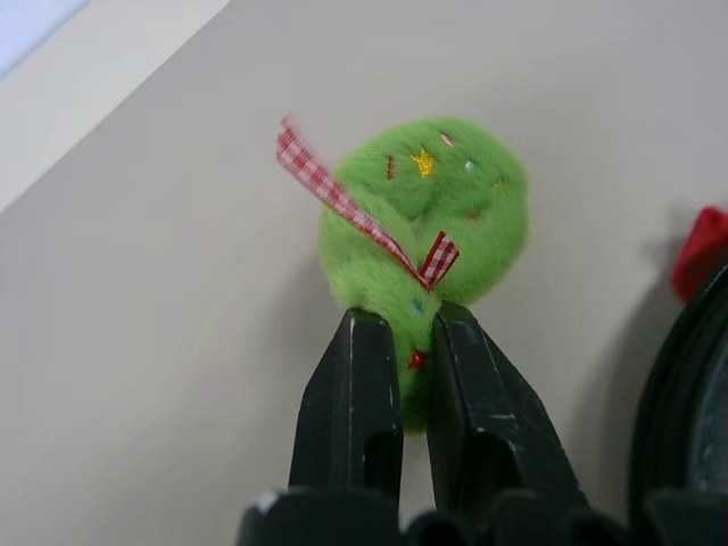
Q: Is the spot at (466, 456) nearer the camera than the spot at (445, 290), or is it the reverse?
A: spot at (466, 456)
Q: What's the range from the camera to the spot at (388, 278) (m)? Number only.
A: 0.090
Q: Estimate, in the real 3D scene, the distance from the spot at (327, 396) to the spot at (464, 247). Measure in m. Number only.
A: 0.050
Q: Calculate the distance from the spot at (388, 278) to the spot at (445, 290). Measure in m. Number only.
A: 0.017
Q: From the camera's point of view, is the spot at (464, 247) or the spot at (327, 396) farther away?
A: spot at (464, 247)
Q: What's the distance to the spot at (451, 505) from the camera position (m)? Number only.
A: 0.069
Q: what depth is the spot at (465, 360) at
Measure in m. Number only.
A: 0.073
